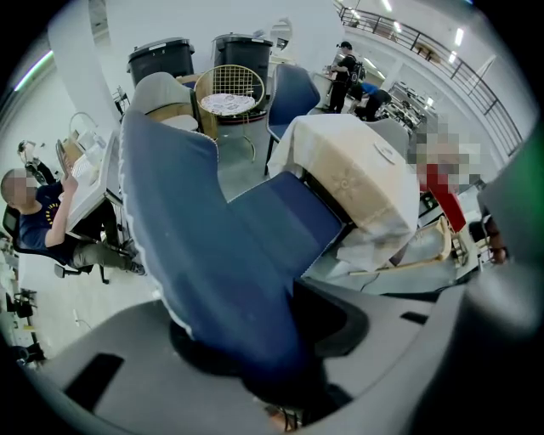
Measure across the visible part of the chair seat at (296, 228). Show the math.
Physical size ≈ 36.6 cm
Opposite edges: (261, 184), (318, 257)
Size in the image = √((318 - 261)² + (257 - 184)²) = 93 px
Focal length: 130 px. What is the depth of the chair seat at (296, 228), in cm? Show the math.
Distance = focal length · physical size / size in the image = 130 · 36.6 / 93 = 51.2 cm
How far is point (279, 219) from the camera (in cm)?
46.7
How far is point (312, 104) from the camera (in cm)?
68.0
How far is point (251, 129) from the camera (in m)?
1.527
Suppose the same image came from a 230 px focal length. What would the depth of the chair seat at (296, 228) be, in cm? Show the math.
Distance = focal length · physical size / size in the image = 230 · 36.6 / 93 = 90.5 cm
